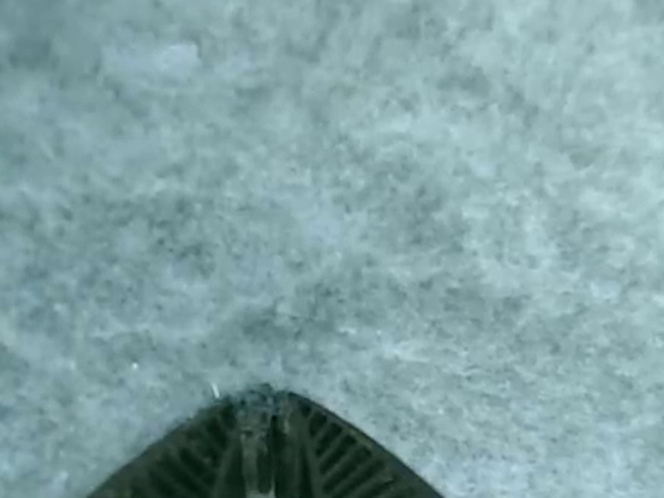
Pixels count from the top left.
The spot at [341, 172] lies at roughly 11.2cm from the camera.
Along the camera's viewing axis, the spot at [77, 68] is 10.8cm out.
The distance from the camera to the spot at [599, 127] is 11.4cm.
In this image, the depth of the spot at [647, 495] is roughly 12.3cm.
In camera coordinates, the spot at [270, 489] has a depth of 10.9cm.
